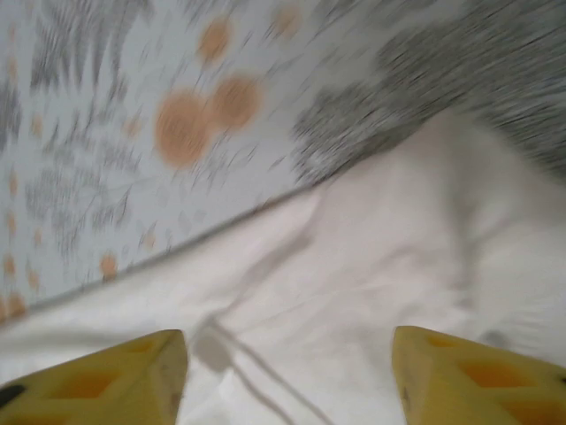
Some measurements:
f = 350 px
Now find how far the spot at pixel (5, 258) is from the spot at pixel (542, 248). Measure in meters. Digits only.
0.406
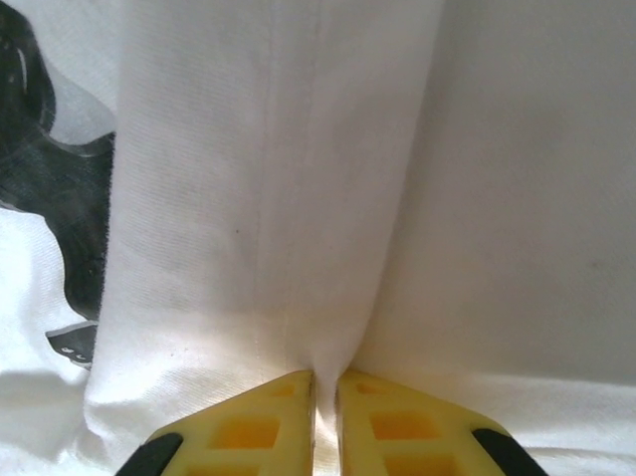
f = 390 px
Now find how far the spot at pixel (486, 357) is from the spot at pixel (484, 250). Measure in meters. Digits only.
0.026
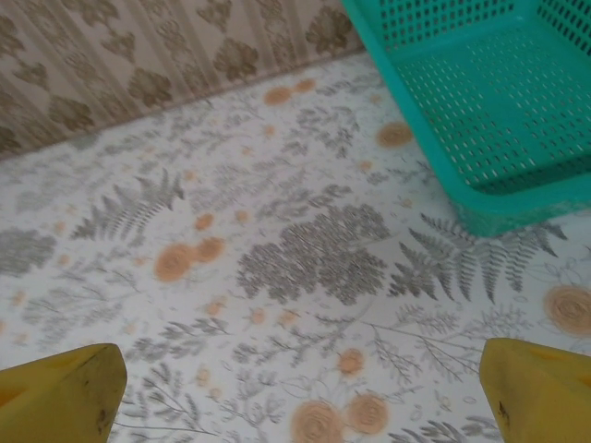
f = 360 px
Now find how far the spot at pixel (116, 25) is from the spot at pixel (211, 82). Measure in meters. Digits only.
0.143
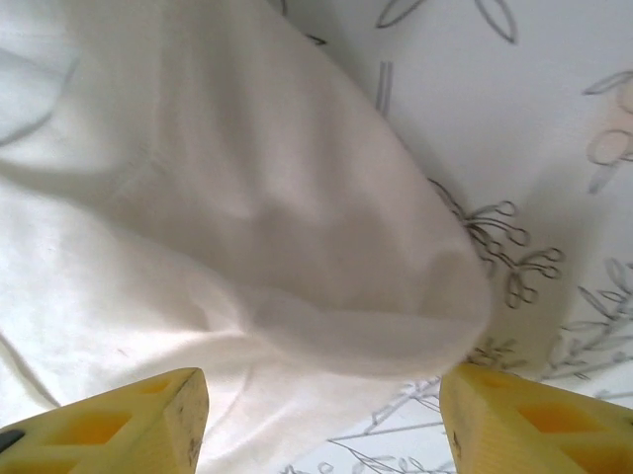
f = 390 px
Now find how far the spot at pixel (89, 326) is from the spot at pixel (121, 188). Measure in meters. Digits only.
0.051
